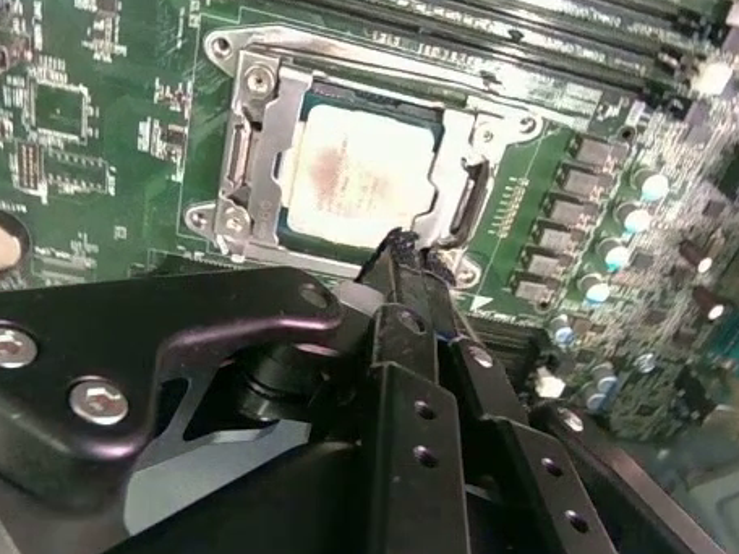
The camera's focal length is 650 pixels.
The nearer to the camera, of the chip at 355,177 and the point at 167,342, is the point at 167,342.
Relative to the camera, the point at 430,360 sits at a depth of 11.1cm.
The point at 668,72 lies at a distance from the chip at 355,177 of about 9.4cm.
